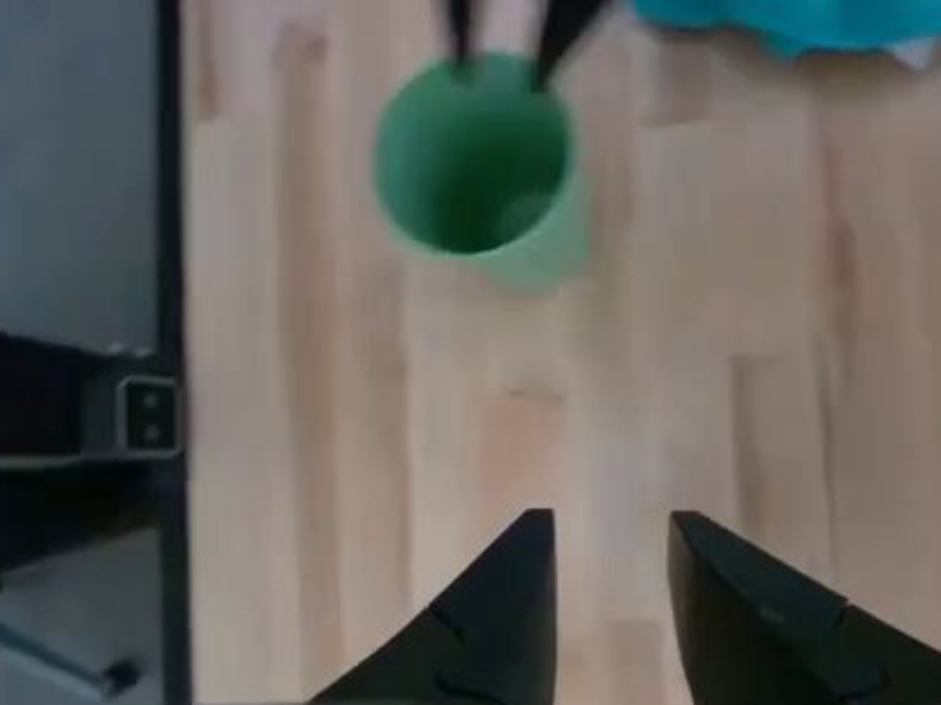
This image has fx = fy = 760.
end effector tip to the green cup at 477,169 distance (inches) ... 12
